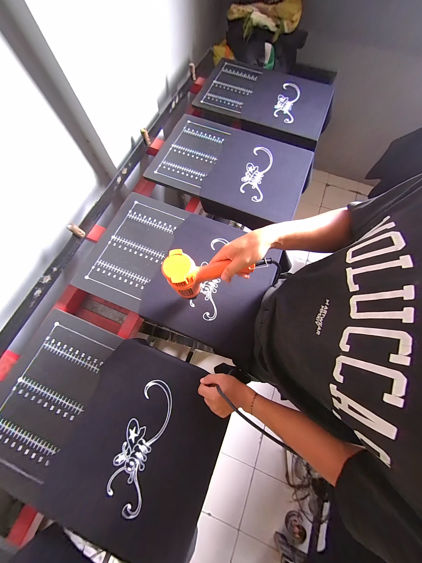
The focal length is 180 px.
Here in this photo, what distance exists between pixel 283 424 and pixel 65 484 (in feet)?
1.77

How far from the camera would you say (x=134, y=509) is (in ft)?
1.35

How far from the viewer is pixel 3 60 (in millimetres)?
426

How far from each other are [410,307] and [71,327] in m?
0.72

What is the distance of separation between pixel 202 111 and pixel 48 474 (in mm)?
1381

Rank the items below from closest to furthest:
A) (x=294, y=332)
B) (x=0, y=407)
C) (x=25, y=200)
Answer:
(x=294, y=332)
(x=0, y=407)
(x=25, y=200)

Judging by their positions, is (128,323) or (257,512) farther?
(257,512)

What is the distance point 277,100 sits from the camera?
88.0cm

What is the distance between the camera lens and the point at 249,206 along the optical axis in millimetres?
678

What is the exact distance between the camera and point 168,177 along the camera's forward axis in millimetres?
712

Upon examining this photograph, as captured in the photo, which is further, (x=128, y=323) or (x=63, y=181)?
(x=63, y=181)

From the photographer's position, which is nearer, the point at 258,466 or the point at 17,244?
the point at 17,244

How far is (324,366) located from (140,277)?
0.53 metres

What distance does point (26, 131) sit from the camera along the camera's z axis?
0.55 meters

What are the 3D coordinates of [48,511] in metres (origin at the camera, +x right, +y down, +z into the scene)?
(-0.381, 0.539, 0.421)

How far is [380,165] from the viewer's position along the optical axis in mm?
1177

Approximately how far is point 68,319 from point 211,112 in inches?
41.91

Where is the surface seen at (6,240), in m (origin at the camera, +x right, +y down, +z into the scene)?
(-0.746, -0.150, 0.657)

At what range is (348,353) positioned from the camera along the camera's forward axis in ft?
0.72

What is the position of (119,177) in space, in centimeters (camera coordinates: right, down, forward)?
(-34.9, -39.7, 68.8)

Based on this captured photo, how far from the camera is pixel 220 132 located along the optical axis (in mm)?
812

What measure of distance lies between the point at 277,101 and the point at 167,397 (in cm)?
133.2

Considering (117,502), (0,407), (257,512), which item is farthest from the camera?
(257,512)
